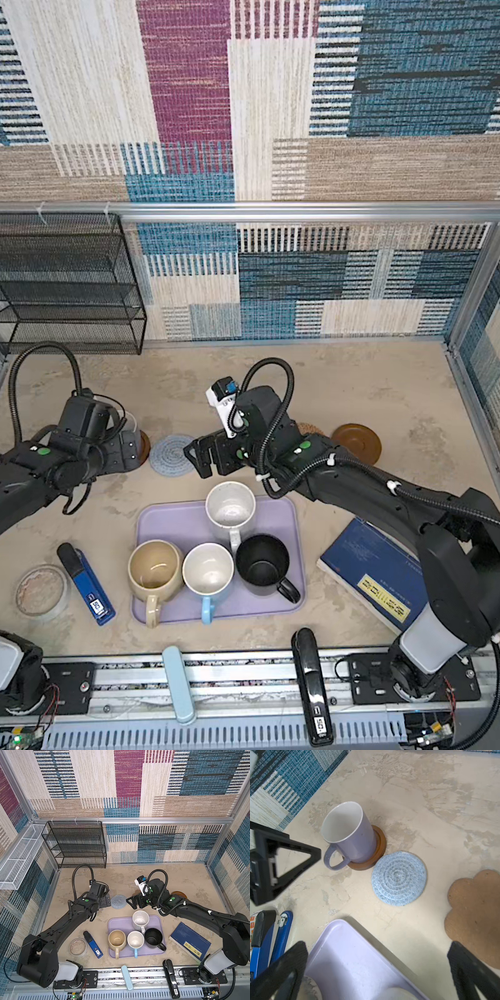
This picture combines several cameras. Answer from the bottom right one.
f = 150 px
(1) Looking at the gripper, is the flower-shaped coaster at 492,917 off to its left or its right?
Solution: I'm going with right.
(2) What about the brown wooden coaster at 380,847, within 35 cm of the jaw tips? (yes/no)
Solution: Yes
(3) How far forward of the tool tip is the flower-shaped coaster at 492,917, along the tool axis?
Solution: Around 0.093 m forward.
